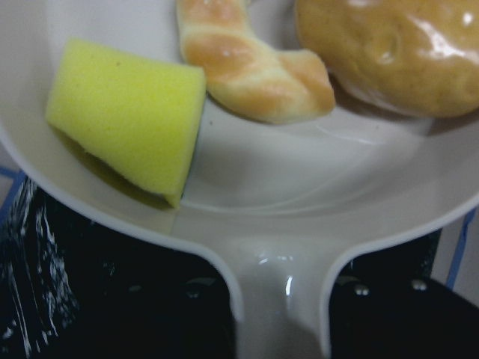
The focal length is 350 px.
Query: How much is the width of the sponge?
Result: To grasp the sponge, the gripper must open about 60 mm.
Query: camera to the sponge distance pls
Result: The sponge appears at a camera distance of 139 mm.
